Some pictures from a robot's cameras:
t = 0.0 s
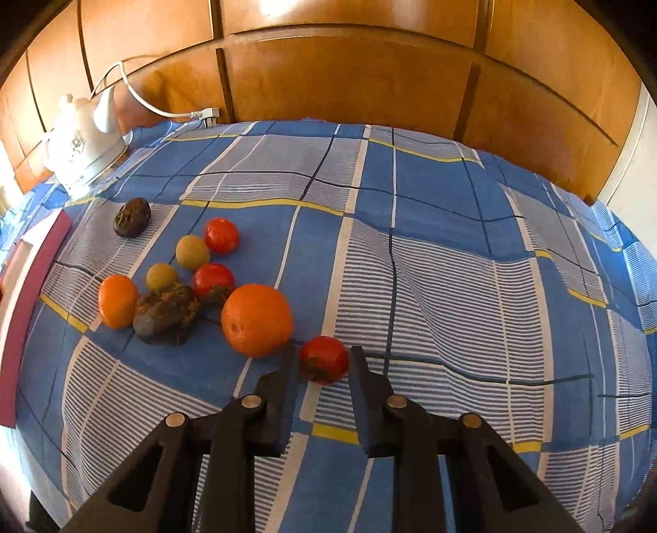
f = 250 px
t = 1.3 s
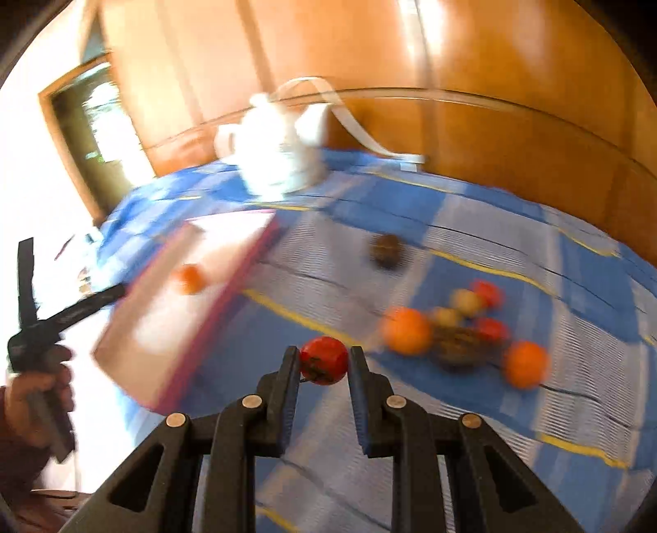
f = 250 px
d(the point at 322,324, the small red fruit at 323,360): 12 cm
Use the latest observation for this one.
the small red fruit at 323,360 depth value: 11 cm
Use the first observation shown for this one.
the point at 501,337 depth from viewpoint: 14 cm
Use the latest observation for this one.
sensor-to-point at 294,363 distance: 10 cm
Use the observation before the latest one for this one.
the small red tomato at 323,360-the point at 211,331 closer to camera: the small red tomato at 323,360
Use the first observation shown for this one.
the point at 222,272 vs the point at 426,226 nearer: the point at 222,272
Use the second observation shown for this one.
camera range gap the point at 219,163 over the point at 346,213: 38 cm
